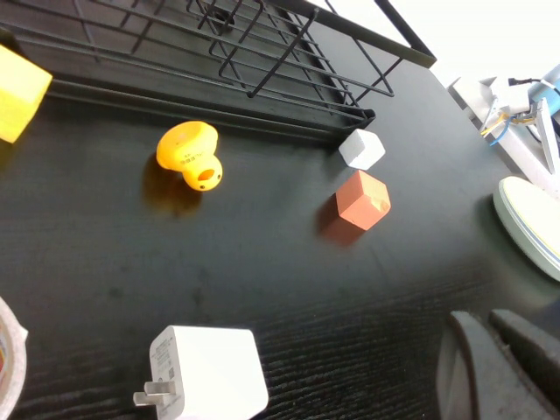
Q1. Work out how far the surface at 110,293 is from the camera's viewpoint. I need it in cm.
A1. 30.1

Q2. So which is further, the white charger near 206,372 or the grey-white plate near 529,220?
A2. grey-white plate

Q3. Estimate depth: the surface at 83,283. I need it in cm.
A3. 29.5

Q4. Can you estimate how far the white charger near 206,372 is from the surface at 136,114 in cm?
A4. 23.1

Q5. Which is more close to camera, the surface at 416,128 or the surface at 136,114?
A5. surface at 136,114

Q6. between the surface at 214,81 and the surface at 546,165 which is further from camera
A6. surface at 546,165

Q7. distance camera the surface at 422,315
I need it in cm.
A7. 48.4

